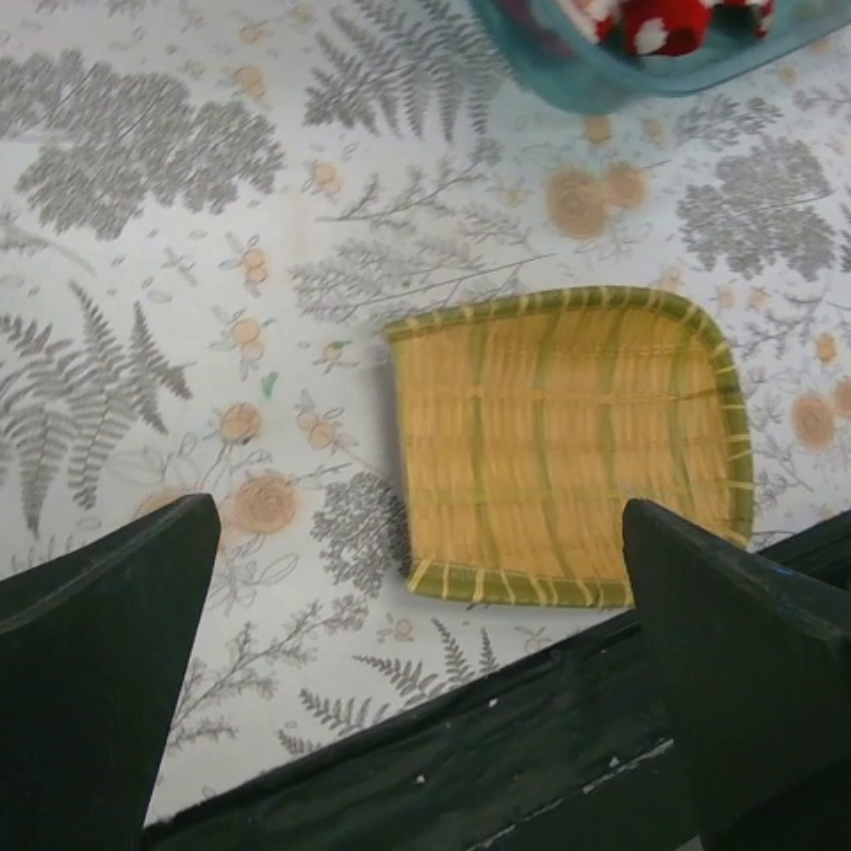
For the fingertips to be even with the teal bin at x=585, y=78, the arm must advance 291 mm.
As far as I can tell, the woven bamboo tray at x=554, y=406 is 377 mm from the camera.
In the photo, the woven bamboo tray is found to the right of the gripper.
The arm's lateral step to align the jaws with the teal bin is 84 mm to the right.
